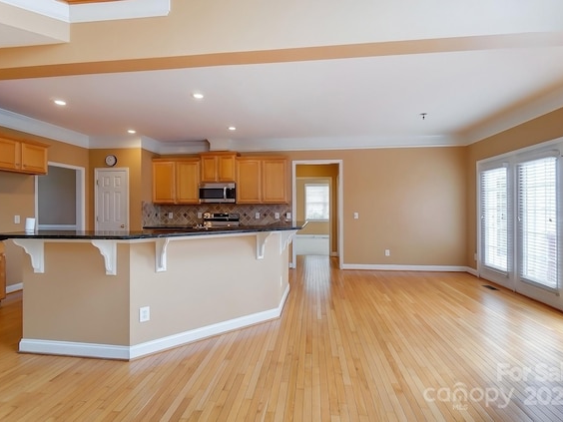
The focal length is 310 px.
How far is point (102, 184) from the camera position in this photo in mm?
5782

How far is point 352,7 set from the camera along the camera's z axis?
6.55 ft

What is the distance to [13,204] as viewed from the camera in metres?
4.39

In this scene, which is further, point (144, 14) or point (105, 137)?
point (105, 137)

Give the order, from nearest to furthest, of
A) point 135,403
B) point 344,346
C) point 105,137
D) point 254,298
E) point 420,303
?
point 135,403, point 344,346, point 254,298, point 420,303, point 105,137

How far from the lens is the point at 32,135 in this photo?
182 inches

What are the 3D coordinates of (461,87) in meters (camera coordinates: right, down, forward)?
(2.05, -1.41, 3.47)

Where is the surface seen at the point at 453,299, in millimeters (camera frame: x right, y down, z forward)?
(2298, 1185, 4078)

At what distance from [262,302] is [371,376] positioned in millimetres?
1393

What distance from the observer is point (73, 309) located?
2.50 m

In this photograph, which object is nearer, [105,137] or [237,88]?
[237,88]

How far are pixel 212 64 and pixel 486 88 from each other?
124 inches

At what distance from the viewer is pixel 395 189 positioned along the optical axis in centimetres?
593

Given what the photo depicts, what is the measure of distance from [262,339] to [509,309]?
3.05 meters

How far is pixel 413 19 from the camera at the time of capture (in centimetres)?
196

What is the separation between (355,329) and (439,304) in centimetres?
149

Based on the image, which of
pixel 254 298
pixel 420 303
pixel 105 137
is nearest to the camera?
pixel 254 298

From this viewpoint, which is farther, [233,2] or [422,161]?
[422,161]

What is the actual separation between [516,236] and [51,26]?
5.74 meters

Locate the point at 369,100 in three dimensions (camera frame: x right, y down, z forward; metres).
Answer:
(1.12, -1.40, 3.87)

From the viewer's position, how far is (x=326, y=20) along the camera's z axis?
2.01 meters

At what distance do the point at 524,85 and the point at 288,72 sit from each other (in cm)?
269

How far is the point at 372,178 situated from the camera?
19.6 feet
